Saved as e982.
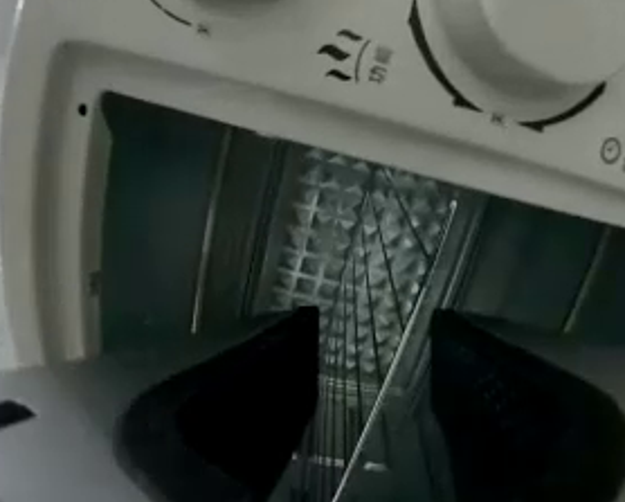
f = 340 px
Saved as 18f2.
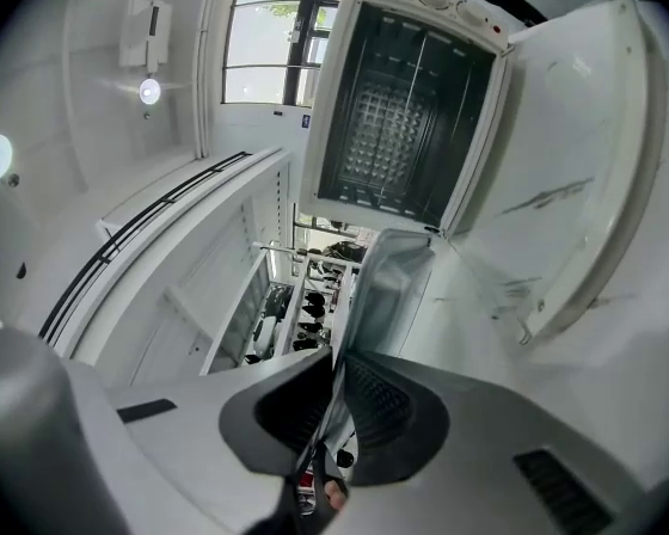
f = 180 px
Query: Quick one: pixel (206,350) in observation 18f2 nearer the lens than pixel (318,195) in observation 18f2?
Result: no
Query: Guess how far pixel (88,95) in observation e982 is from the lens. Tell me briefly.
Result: Somewhere near 7.3 cm.
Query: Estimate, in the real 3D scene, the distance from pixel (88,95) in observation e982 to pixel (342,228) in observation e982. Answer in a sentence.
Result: It comes to 29.4 cm.
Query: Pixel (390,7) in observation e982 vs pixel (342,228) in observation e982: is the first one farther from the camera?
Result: no
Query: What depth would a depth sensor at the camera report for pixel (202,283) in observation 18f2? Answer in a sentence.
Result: The depth is 242.4 cm.
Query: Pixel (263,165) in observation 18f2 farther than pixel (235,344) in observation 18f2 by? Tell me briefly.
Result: Just about 160.7 cm.
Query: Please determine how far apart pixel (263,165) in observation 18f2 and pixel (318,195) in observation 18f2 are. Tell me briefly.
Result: Roughly 357.7 cm in a straight line.
